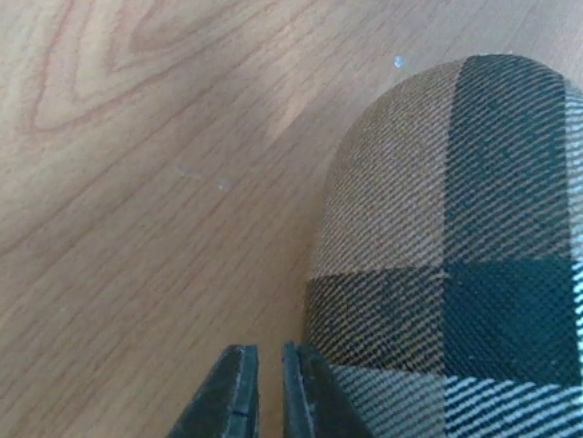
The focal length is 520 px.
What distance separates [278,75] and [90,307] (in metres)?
0.083

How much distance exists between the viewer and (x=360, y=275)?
0.102 meters

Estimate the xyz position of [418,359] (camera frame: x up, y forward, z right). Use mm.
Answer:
(-23, 89, 21)

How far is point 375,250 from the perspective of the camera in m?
0.101

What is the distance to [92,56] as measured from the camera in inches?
5.09

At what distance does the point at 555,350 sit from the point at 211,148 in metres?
0.093

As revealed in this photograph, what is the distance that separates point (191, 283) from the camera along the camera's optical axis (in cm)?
13.1

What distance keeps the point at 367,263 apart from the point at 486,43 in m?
0.135

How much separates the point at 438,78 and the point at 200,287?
0.245ft

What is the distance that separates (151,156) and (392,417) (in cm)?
8.3

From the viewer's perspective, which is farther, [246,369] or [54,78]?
[54,78]

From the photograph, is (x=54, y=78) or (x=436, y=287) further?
(x=54, y=78)

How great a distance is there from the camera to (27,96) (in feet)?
0.395

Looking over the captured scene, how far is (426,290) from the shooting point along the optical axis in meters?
0.091

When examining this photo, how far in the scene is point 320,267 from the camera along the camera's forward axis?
114 millimetres

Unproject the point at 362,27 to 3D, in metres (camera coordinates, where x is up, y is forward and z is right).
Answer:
(0.064, 0.171, 0.024)

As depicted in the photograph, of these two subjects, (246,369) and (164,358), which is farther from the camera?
(164,358)

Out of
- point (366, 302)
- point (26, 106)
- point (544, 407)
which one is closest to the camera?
point (544, 407)

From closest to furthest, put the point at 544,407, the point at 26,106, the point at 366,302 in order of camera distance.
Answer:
the point at 544,407, the point at 366,302, the point at 26,106

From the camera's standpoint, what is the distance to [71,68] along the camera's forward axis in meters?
0.126

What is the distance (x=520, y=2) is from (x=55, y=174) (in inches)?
7.55

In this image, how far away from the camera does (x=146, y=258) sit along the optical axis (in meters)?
0.127

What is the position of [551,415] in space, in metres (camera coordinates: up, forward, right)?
(-0.027, 0.076, 0.036)
